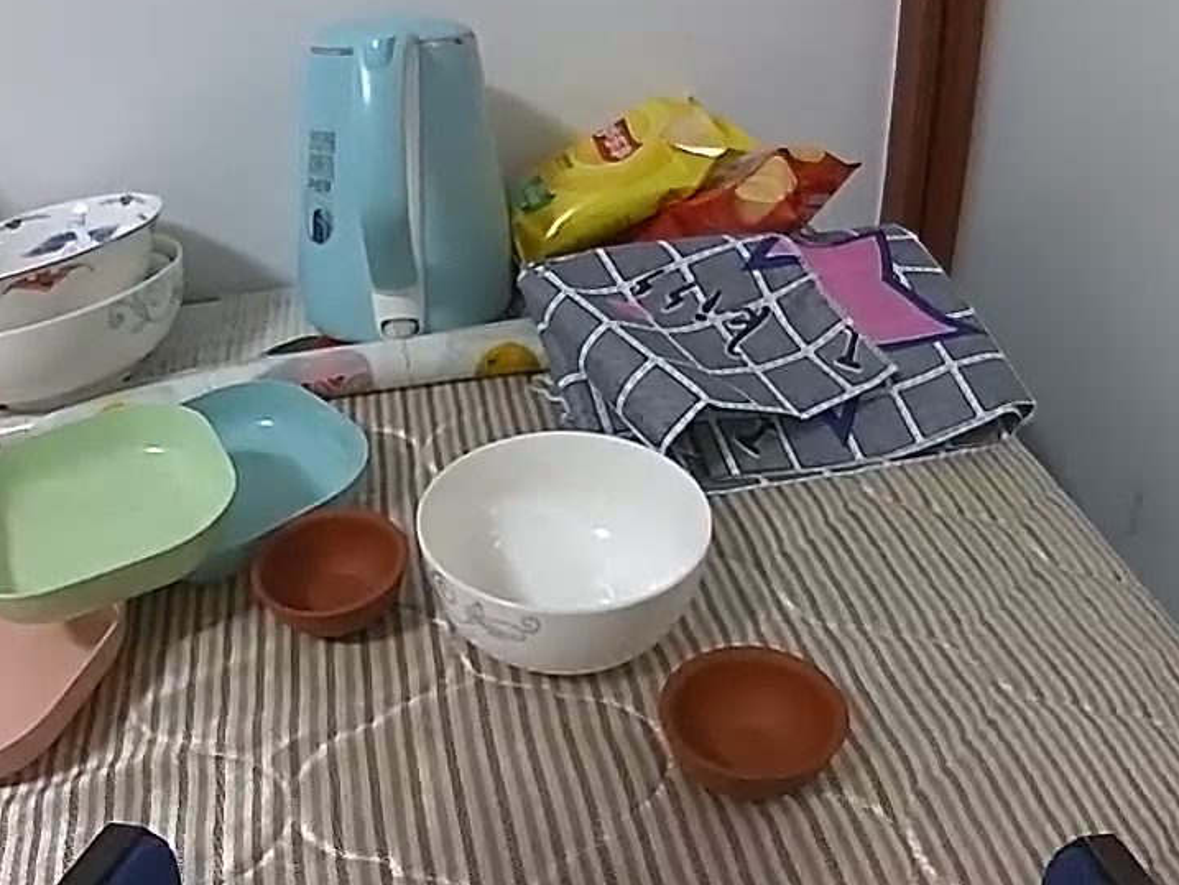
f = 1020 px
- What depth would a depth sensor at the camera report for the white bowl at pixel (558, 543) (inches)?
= 18.1
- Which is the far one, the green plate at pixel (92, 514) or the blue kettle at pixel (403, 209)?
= blue kettle
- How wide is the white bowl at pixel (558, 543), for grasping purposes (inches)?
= 4.6
